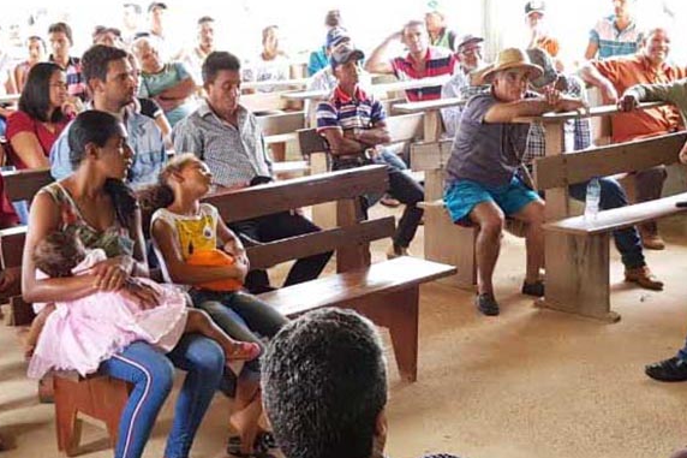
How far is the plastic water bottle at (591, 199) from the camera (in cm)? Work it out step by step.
Edge pixels: (594, 179), (591, 219)
True size ≈ 19.9 cm
Size in the image = √((594 − 591)² + (219 − 179)²) = 40 px
Focal length ≈ 1150 px
Depth = focal length × true size ÷ size in the image = 1150 × 19.9 ÷ 40 = 572.1 cm
